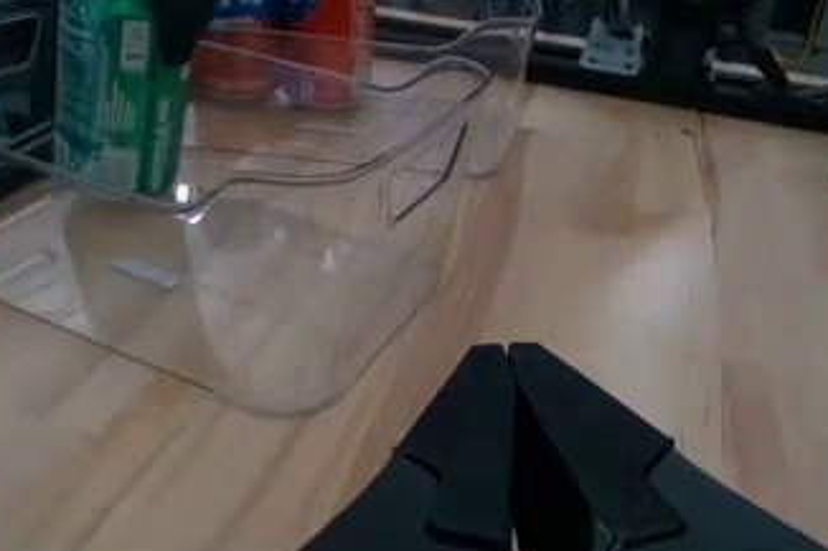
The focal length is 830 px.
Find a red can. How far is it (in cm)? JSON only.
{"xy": [333, 3], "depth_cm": 58.0}
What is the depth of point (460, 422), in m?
0.08
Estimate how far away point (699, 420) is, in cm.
34.4
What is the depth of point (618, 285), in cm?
43.4
